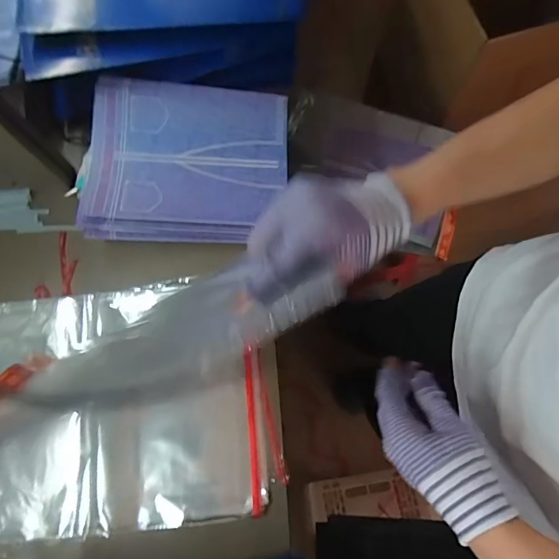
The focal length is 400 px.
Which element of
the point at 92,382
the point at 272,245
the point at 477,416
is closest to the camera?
the point at 272,245

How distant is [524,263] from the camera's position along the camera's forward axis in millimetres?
407

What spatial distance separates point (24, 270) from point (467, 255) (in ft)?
3.392

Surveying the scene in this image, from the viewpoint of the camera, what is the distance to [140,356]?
0.553 m

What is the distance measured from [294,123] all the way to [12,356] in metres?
0.781

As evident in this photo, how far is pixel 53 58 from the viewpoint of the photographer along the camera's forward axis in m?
0.578

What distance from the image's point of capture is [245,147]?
0.621 meters

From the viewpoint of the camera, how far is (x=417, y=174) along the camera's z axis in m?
0.304

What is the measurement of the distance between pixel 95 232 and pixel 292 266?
41.0 centimetres

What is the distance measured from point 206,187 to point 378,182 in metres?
0.345

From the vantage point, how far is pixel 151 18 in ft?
1.860

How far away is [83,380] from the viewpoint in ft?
1.700

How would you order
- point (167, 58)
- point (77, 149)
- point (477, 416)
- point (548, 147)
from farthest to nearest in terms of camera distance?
point (77, 149) → point (167, 58) → point (477, 416) → point (548, 147)

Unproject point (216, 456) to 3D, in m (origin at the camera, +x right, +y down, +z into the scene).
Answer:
(-0.084, 0.237, 0.537)

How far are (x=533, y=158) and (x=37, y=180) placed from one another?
2.088 feet

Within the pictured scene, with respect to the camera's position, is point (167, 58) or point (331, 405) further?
point (331, 405)

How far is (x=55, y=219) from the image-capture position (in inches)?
24.62

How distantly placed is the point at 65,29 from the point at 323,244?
54.7 centimetres

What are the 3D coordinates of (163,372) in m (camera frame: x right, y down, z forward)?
(-0.162, 0.129, 0.558)

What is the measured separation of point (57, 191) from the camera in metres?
0.620

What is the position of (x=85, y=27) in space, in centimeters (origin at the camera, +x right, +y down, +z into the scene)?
(-27.2, -35.5, 56.3)

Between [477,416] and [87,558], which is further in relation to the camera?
[87,558]

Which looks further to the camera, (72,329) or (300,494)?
(300,494)
